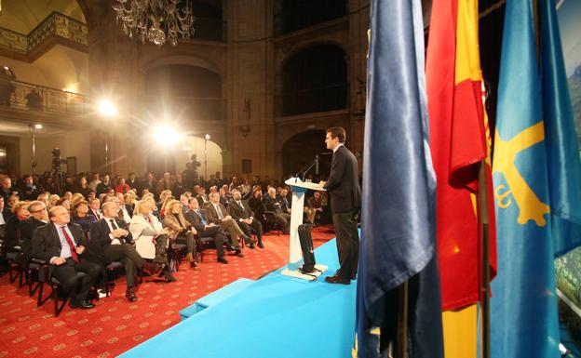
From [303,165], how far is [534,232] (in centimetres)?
1413

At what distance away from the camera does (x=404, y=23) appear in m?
1.01

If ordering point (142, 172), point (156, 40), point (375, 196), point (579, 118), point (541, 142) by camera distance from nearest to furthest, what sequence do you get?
point (375, 196) → point (541, 142) → point (579, 118) → point (156, 40) → point (142, 172)

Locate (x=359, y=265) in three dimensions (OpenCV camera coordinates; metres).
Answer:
(0.27, 0.34, 1.16)

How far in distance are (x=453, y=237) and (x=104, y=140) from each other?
45.1 ft

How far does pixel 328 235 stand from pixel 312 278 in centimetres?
526

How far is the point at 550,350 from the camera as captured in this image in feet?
4.04

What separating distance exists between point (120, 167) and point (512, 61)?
1353cm

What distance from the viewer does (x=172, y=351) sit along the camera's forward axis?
6.68ft

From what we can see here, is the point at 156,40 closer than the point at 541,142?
No

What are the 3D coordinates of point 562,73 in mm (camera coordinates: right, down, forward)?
(1145, -442, 1252)

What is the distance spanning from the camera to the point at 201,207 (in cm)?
782

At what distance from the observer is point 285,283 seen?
3270 mm

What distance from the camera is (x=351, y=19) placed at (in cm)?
1205

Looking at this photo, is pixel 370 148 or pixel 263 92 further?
pixel 263 92

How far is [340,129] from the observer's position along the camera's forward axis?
321 centimetres

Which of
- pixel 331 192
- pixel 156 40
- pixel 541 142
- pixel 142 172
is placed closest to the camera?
pixel 541 142

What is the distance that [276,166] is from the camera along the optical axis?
46.1ft

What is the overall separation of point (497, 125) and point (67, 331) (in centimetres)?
434

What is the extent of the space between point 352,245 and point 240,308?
129 centimetres

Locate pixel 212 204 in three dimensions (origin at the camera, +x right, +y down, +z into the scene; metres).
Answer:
(-1.82, 0.59, 6.96)

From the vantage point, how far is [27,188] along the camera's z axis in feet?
26.0

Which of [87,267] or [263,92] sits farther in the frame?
[263,92]
